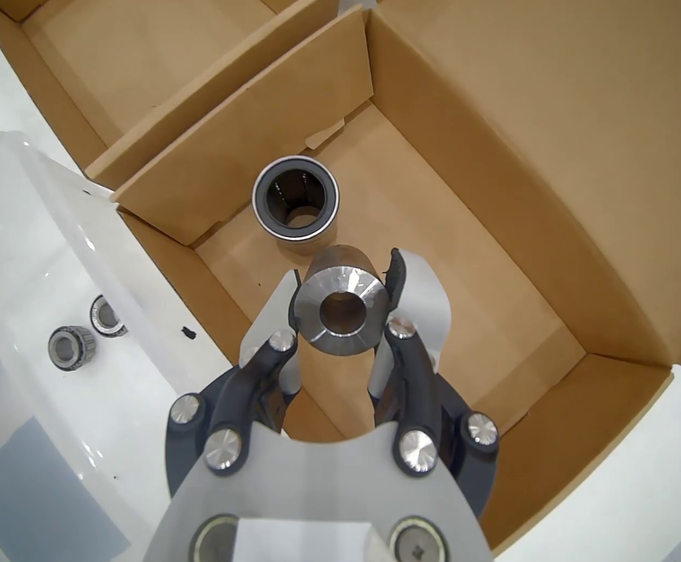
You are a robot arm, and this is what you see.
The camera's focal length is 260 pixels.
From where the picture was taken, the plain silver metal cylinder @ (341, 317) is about 10.7cm away.
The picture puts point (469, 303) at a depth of 21.0cm.
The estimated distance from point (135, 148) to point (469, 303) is 26.2cm.
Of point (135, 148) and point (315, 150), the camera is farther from point (315, 150).
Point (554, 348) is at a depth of 21.0cm.
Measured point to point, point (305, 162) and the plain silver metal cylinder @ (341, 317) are 9.3cm apart.
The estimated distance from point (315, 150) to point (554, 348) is 25.8cm.
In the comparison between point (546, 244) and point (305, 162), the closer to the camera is point (305, 162).
